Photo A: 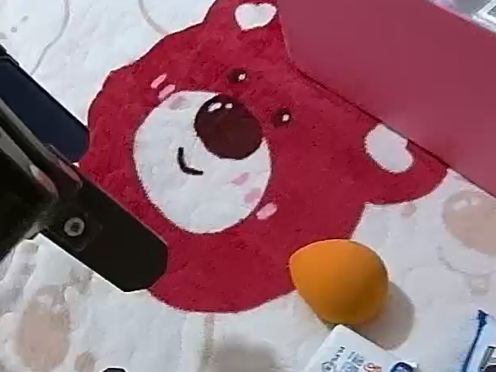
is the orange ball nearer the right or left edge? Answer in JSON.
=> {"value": "right"}
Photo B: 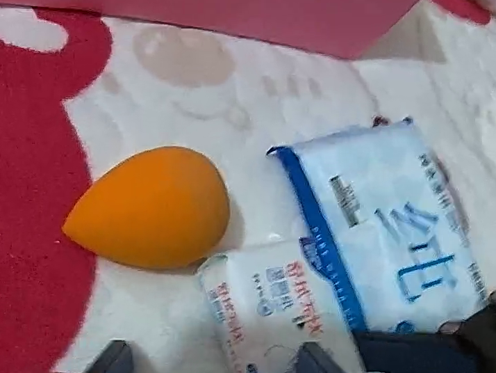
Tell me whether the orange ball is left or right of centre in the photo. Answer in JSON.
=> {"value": "left"}
